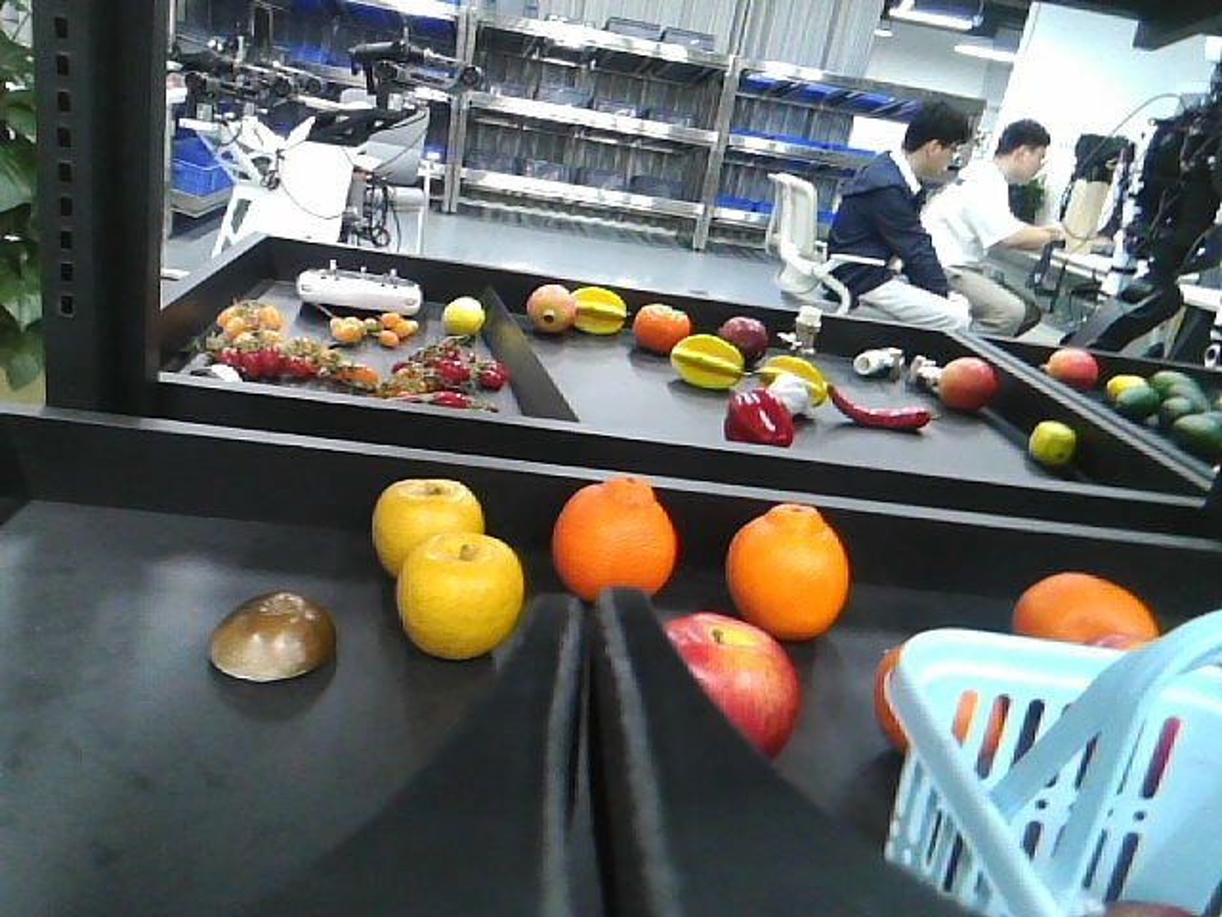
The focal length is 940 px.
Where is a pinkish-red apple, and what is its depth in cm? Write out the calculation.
Pixel: (736, 673)
Opposite edges: (699, 613), (792, 729)
Apparent span = √((792 − 699)² + (729 − 613)²) = 149 px
Real span ≈ 8.2 cm
Depth = focal length × real span / apparent span = 940 × 8.2 / 149 = 51.7 cm
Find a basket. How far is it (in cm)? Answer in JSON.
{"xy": [955, 660], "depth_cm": 42.9}
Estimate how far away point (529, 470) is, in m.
0.759
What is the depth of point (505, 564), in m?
0.623
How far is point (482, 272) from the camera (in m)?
1.512
